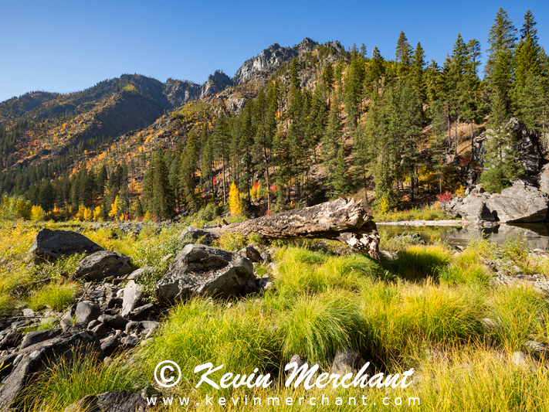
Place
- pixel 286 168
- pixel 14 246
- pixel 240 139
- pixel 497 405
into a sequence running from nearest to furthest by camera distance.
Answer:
pixel 497 405, pixel 14 246, pixel 286 168, pixel 240 139

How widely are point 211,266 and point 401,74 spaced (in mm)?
64132

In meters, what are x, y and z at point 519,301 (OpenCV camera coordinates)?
(3.72, 1.46, 3.38)

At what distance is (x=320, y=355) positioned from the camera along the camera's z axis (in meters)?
2.62

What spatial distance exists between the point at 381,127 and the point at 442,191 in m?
14.3

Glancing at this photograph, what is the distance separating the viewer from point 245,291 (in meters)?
4.81

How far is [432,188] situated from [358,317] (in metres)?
42.9

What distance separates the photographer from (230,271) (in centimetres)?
452

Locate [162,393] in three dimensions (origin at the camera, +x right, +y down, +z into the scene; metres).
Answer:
(-1.08, 1.80, 2.26)

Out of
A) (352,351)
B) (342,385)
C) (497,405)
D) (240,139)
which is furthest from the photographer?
(240,139)

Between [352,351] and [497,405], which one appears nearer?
[497,405]

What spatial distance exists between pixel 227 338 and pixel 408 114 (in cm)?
4647

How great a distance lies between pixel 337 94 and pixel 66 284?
69.8 meters

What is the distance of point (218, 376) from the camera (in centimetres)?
227

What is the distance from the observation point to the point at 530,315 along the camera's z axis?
297 cm

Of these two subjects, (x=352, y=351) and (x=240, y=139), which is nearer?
(x=352, y=351)

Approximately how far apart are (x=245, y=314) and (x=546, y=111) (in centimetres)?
5523

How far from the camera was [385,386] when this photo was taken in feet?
6.95

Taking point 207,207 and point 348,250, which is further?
point 207,207

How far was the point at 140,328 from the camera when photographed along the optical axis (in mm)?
3567

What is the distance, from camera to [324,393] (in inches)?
76.6

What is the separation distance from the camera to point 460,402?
1702 mm

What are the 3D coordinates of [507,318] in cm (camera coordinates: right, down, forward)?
(318, 154, 304)
